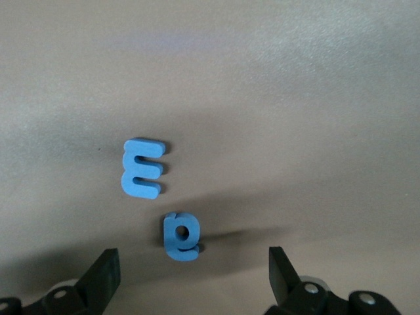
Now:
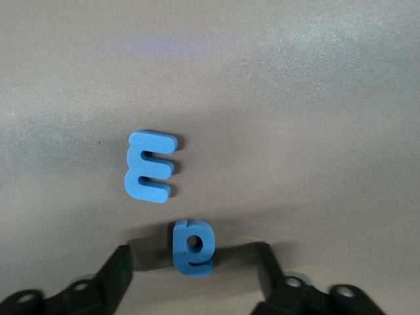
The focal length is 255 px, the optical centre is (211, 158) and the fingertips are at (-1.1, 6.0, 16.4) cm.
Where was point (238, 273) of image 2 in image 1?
[222, 257]
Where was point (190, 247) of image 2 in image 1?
[178, 235]
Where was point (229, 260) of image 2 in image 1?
[214, 244]
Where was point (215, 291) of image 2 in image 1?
[202, 272]
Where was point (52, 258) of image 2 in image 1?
[61, 247]
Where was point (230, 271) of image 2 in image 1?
[216, 254]
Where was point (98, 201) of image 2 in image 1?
[99, 199]
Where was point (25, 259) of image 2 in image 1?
[38, 249]
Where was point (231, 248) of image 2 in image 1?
[217, 234]
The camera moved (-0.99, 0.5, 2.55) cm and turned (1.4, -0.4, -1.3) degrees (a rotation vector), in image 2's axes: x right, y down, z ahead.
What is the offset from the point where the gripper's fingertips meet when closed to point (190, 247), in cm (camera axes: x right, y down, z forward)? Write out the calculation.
Same point in image 1: (178, 235)
Lens distortion: small
Without the rotation = (178, 235) rotated by (-1.4, 0.4, 1.3) degrees = (178, 241)
Parallax in x = 178 − 190 = -12 px
Pixels from centre = 178 − 211 = -33 px
Depth = (focal length × move right − pixels from centre × move ahead) ÷ parallax = (255 × (-0.99) − (-33) × 2.55) ÷ (-12) = (-252.45 − (-84.15)) ÷ (-12) = -168.3 ÷ (-12) = 14.0 cm
Right of the camera = (x − centre x) × depth ÷ focal length = (190 − 211) × 14.0 ÷ 255 = -1.2 cm
Down from the camera = (y − centre y) × depth ÷ focal length = (247 − 158) × 14.0 ÷ 255 = 4.9 cm
Offset = (right, down, depth) − fingertips = (-1.2, 4.9, 14.0) − (-1.1, 6.0, 16.4) = (-0.1, -1.1, -2.4) cm
Is that point where the fingertips would close? maybe
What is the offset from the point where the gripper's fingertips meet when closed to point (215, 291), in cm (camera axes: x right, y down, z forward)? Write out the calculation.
Same point in image 1: (202, 272)
Lens distortion: small
Without the rotation = (202, 272) rotated by (-1.4, 0.4, 1.3) degrees = (201, 279)
Parallax in x = 201 − 215 = -14 px
Pixels from centre = 201 − 211 = -10 px
Depth = (focal length × move right − pixels from centre × move ahead) ÷ parallax = (255 × (-0.99) − (-10) × 2.55) ÷ (-14) = (-252.45 − (-25.5)) ÷ (-14) = -226.95 ÷ (-14) = 16.2 cm
Right of the camera = (x − centre x) × depth ÷ focal length = (215 − 211) × 16.2 ÷ 255 = 0.3 cm
Down from the camera = (y − centre y) × depth ÷ focal length = (291 − 158) × 16.2 ÷ 255 = 8.4 cm
Offset = (right, down, depth) − fingertips = (0.3, 8.4, 16.2) − (-1.1, 6.0, 16.4) = (1.4, 2.4, -0.2) cm
Is that point where the fingertips would close? no
